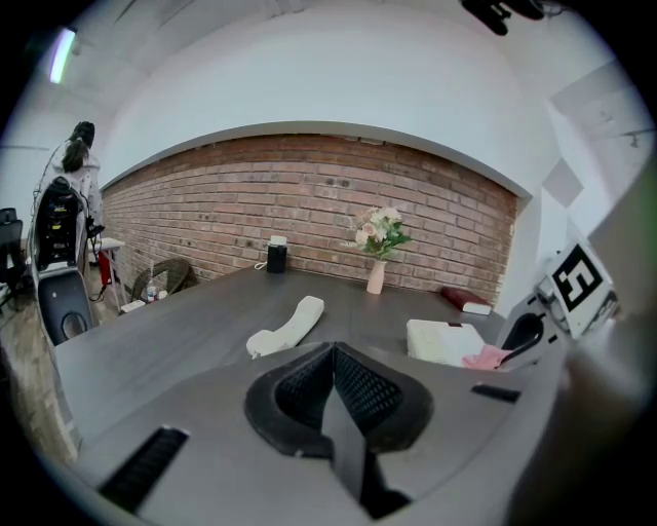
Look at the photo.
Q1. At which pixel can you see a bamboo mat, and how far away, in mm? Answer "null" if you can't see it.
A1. null

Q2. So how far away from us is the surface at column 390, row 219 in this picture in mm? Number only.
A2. 474

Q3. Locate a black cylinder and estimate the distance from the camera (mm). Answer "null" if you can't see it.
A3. column 275, row 254, 616 millimetres

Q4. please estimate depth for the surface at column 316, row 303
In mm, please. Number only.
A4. 337

